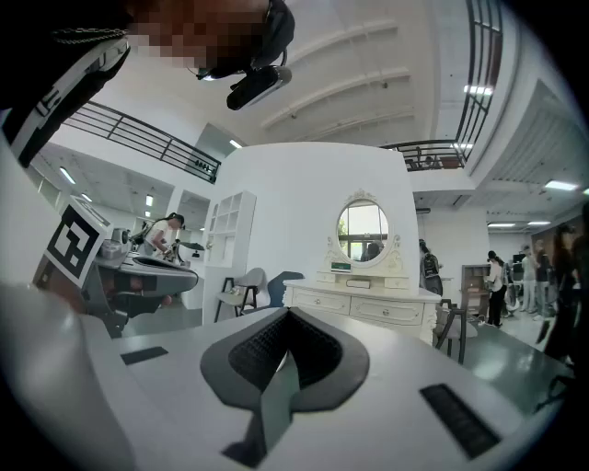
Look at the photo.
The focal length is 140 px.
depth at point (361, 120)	3.19m
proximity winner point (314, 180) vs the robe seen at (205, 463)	Can't see any robe
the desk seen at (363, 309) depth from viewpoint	0.67m
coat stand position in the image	Not in this picture
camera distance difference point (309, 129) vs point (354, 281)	2.93m
